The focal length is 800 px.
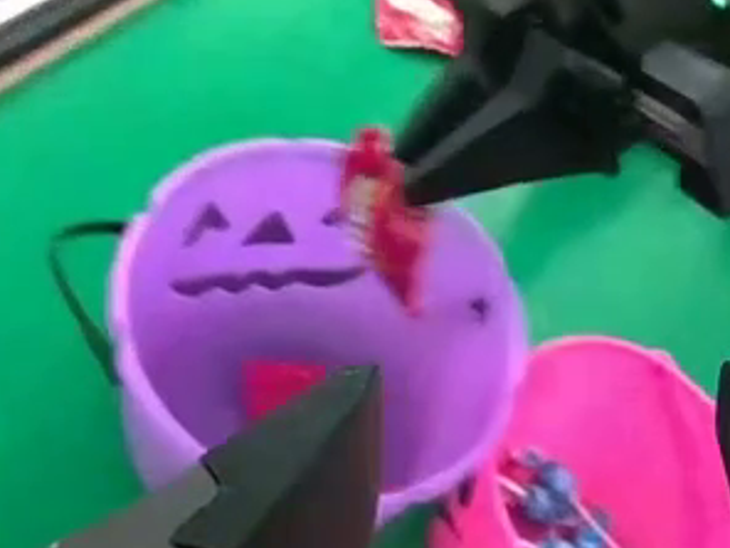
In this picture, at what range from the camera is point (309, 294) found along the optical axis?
463mm

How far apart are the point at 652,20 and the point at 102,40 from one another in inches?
16.30

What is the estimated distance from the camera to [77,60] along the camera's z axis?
21.92 inches

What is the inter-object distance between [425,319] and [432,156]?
0.150m

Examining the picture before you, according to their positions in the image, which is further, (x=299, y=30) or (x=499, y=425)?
(x=299, y=30)

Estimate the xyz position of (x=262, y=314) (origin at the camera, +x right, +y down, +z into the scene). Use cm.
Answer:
(-5.5, 2.3, 46.6)

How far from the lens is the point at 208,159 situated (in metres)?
0.363

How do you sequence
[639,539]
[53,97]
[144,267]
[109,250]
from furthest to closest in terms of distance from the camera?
1. [53,97]
2. [109,250]
3. [639,539]
4. [144,267]

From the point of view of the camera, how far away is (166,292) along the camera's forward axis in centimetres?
40.6

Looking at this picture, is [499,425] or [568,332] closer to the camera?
[499,425]

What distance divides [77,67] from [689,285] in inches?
18.55

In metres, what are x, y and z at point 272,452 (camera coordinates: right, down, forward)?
(-0.008, 0.017, 0.079)

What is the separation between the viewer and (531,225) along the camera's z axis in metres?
0.597

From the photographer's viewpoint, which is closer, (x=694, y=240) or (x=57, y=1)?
(x=57, y=1)

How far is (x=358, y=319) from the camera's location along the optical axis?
46.1 centimetres

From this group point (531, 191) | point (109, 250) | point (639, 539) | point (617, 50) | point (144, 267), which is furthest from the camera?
point (531, 191)

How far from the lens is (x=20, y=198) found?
1.600 ft

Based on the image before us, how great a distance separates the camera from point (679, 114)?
23.2cm

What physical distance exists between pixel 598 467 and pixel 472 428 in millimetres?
145

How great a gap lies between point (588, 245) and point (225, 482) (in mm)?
562

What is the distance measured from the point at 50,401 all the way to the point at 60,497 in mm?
50

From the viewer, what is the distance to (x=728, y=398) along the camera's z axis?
9.8 cm

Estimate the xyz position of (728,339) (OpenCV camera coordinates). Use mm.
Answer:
(284, 51, 591)
